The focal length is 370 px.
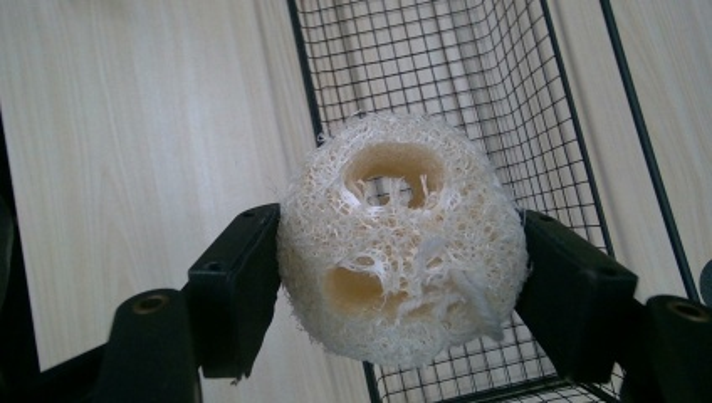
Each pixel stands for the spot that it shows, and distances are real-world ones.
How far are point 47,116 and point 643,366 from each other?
0.379m

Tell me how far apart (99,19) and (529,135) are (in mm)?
355

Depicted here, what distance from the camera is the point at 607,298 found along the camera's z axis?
6.5cm

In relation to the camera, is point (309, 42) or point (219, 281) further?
point (309, 42)

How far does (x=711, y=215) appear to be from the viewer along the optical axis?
0.903 feet

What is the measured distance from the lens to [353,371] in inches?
10.53

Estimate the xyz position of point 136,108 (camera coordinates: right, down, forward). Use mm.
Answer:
(-172, -73, 286)

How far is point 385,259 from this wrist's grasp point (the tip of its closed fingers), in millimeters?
35

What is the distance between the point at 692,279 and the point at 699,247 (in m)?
0.025

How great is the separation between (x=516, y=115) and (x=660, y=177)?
12.0 cm

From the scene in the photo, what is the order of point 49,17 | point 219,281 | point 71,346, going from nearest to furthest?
point 219,281 → point 71,346 → point 49,17

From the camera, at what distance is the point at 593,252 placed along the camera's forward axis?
0.073 m

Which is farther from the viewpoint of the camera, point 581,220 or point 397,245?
point 581,220

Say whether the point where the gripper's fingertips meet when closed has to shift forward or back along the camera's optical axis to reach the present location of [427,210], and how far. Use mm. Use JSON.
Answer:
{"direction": "back", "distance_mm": 32}

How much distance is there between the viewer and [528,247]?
8.5 centimetres

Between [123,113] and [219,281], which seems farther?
[123,113]

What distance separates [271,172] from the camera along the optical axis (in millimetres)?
281

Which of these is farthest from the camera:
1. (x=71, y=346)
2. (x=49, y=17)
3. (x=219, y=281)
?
(x=49, y=17)

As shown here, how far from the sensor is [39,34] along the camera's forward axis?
0.959 ft

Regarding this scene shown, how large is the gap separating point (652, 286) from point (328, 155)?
304mm

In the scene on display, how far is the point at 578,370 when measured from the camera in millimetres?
70

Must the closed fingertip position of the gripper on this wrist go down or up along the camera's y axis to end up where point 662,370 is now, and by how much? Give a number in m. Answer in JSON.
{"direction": "down", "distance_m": 0.018}

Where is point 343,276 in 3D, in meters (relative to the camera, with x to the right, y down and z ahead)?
(-0.003, 0.017, 0.081)

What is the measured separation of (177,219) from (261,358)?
123mm

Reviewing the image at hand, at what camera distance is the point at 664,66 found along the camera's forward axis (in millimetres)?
286

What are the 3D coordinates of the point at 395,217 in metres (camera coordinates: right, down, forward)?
(0.009, 0.004, 0.079)

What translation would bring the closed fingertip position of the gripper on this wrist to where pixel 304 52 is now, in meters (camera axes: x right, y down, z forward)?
(-0.038, -0.091, 0.096)
